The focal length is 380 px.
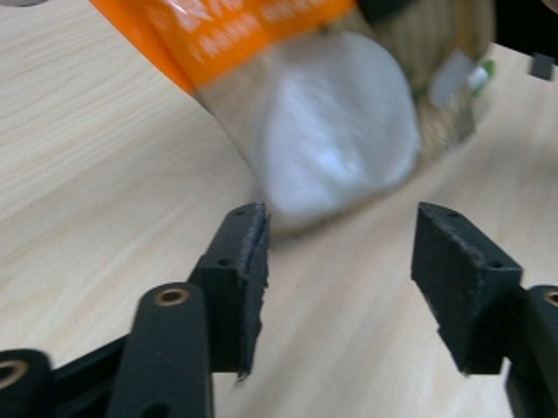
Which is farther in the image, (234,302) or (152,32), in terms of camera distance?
(152,32)

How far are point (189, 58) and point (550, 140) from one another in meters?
0.278

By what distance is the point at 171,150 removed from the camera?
9.49 inches

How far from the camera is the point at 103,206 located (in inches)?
8.31

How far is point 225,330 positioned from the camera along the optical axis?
0.076 metres

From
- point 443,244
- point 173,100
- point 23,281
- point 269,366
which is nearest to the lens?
point 443,244

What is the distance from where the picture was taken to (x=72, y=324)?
0.170 m

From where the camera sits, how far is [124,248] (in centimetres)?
19.5

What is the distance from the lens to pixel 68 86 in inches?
10.86

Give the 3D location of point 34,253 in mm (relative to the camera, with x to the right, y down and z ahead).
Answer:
(-118, 22, 191)

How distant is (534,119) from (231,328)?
0.316m

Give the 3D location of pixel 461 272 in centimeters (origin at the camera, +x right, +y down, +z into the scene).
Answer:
(3.8, 1.3, 7.5)

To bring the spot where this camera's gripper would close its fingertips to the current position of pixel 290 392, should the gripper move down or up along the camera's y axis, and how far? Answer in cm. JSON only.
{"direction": "down", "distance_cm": 6.9}

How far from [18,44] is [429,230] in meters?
0.347

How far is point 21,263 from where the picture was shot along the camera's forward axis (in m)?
0.187

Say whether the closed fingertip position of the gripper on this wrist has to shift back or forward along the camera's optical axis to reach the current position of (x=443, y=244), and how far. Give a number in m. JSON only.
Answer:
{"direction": "back", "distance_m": 0.027}

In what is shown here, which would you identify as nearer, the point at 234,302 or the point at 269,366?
the point at 234,302

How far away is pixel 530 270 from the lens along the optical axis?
197 millimetres

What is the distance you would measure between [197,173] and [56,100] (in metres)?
0.120

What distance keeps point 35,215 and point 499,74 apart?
370 mm

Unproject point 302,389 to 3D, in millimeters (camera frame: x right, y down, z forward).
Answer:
(10, 75, 156)

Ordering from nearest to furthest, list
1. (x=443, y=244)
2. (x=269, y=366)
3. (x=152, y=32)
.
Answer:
(x=443, y=244)
(x=152, y=32)
(x=269, y=366)

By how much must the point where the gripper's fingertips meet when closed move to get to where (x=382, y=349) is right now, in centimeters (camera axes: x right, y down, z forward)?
(2.8, 5.7, 5.6)

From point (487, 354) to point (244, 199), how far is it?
0.531ft

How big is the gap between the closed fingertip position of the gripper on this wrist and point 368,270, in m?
0.090

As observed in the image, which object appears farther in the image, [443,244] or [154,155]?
[154,155]

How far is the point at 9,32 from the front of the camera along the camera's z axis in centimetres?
31.5
